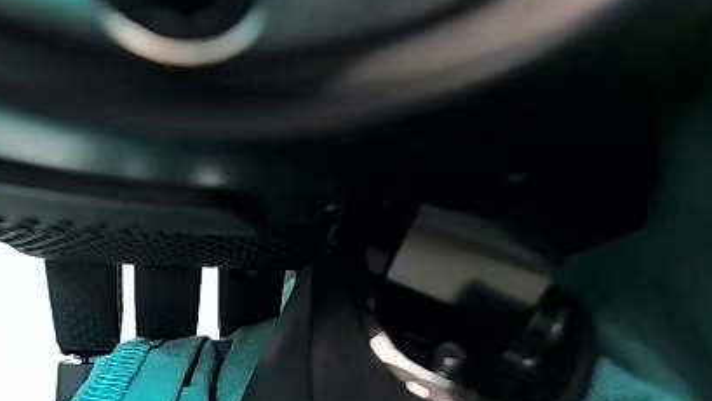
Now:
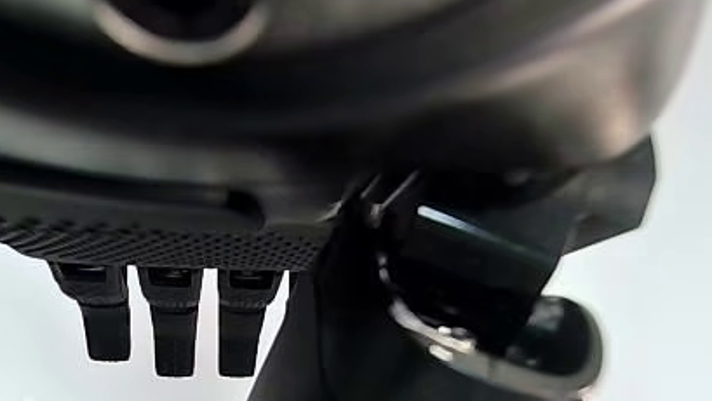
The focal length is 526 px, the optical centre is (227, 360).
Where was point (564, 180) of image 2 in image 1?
on the gripper
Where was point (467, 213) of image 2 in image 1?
on the gripper
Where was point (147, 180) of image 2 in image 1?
on the gripper
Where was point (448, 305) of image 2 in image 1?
on the gripper
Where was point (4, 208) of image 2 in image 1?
on the gripper
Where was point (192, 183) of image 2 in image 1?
on the gripper
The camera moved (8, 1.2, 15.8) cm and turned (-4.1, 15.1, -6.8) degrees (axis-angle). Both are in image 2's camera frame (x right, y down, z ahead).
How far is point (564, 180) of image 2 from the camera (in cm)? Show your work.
Same point in image 1: it moves with the camera, so can't triangulate
Estimated depth ≈ 5.8 cm
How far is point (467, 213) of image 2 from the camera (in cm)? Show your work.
Same point in image 1: it moves with the camera, so can't triangulate
Estimated depth ≈ 5.6 cm
